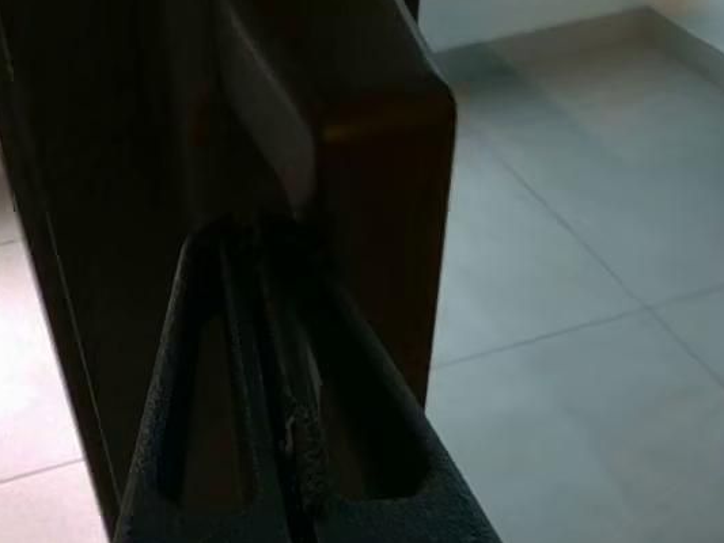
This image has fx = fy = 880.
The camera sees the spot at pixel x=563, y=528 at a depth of 1.25 metres.
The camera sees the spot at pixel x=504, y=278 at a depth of 1.61 metres.
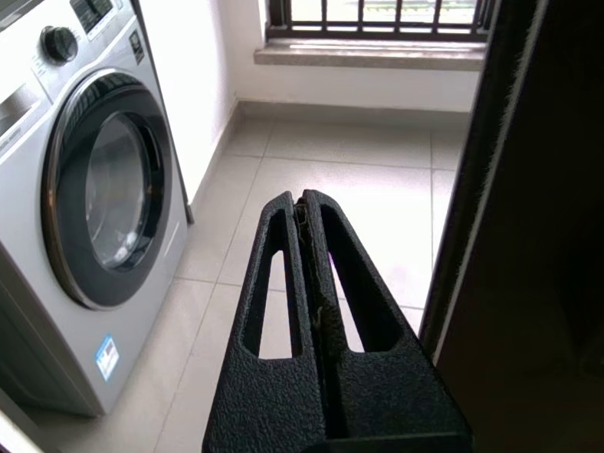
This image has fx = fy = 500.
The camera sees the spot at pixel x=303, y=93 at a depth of 1.85 metres.
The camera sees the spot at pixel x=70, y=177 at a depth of 0.83 metres.
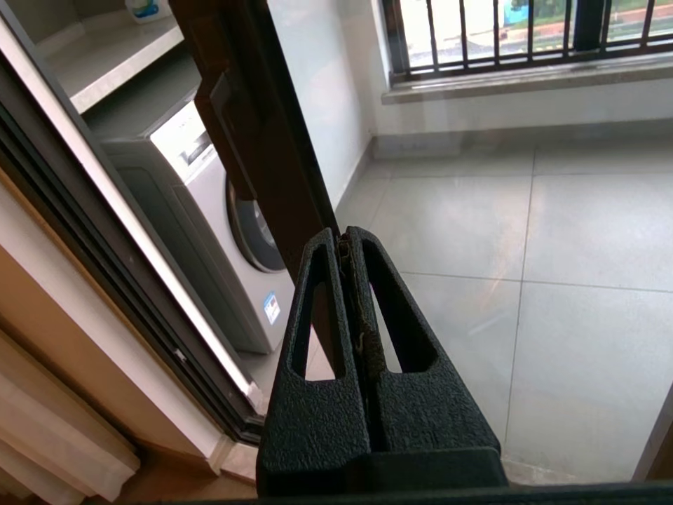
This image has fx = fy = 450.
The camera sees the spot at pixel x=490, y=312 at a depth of 1.41 metres.
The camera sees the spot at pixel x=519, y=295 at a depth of 1.43 metres.
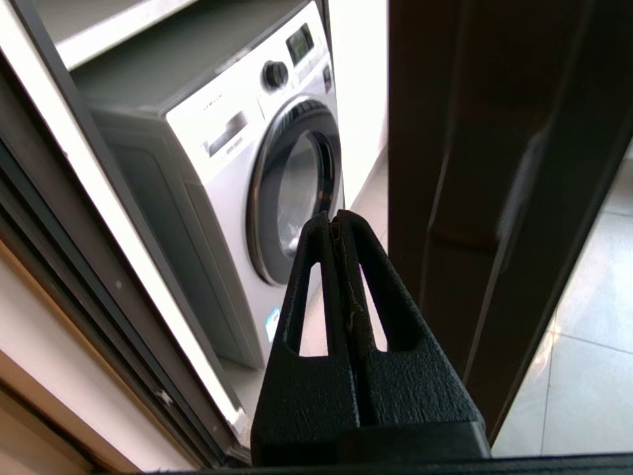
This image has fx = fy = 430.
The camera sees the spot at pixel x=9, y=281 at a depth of 0.54 metres.
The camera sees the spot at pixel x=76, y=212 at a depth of 0.57 metres.
